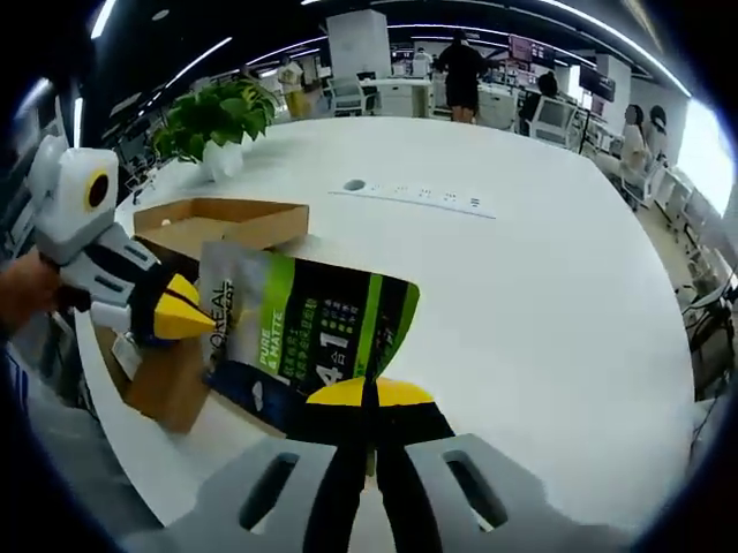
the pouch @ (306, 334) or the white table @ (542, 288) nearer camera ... the pouch
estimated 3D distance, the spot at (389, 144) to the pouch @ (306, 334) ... 23 inches
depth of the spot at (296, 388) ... 5 inches
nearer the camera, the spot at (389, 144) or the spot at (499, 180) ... the spot at (499, 180)
